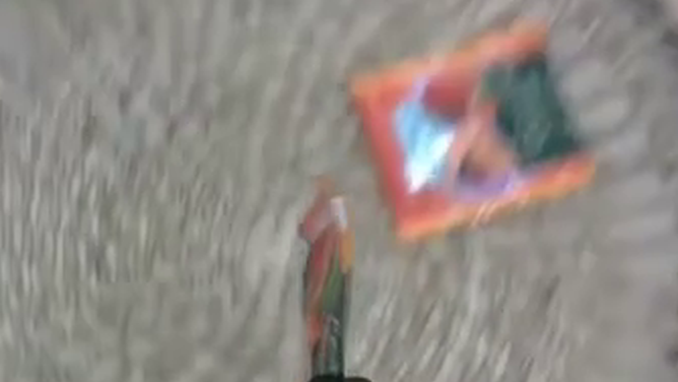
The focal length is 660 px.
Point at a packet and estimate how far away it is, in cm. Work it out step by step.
Position in the image: (480, 151)
Edge pixels: (376, 163), (561, 102)
Size in the image = sqrt((561 - 376)^2 + (163 - 102)^2) = 195 px
Actual size ≈ 7.7 cm
Distance from the camera = focal length * actual size / size in the image = 660 * 7.7 / 195 = 26.1 cm
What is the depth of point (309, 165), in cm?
26.0
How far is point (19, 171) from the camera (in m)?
0.265
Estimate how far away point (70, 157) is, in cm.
26.5
